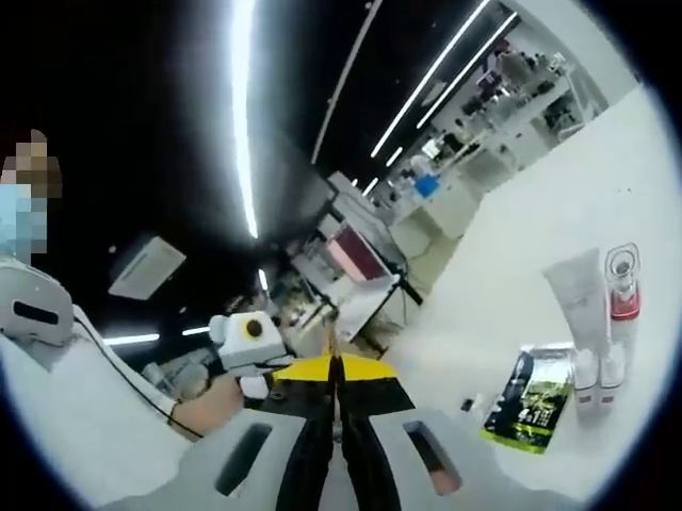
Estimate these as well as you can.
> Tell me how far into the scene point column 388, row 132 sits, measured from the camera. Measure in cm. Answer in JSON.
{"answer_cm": 421.9}
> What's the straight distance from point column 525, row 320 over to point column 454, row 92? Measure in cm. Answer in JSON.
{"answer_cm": 514.2}
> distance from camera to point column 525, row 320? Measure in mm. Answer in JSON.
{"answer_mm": 286}
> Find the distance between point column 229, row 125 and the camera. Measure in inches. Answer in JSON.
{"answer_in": 72.5}
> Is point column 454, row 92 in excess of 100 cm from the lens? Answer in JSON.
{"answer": true}
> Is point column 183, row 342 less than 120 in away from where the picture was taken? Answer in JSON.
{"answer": false}
